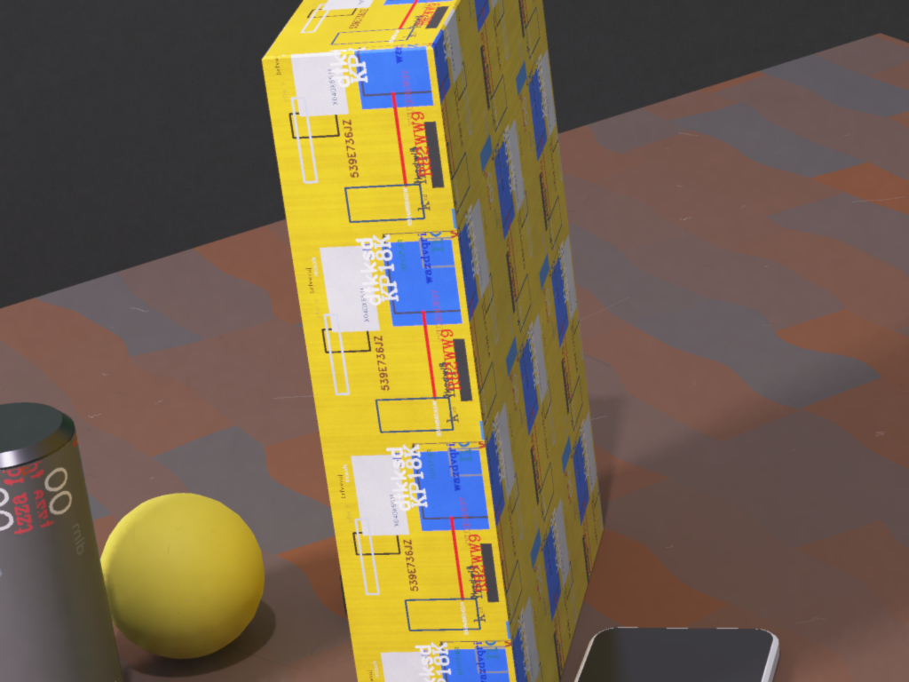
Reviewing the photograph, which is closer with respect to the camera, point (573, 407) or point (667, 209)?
point (573, 407)

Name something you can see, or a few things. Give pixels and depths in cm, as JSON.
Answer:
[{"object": "ball", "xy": [182, 575], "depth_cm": 121.4}]

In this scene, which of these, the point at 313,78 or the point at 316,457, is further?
the point at 316,457

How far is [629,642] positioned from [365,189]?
25.3cm

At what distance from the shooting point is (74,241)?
3.957m

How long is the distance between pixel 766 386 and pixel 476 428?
377mm

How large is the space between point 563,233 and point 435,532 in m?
0.193

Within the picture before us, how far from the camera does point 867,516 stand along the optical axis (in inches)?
50.93

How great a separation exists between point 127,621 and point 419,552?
0.582 feet

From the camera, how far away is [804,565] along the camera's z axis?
126.1 centimetres

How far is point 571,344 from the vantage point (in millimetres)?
1251

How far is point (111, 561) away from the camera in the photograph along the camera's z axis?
4.030 feet

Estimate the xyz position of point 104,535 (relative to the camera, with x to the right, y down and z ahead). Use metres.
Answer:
(-0.155, 0.086, 1.366)

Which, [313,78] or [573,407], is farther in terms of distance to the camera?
[573,407]

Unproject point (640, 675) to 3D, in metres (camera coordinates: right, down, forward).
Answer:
(0.071, 0.128, 1.179)

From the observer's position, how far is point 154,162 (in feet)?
13.772

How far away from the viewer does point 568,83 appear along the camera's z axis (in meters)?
4.292

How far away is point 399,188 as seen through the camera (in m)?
1.041
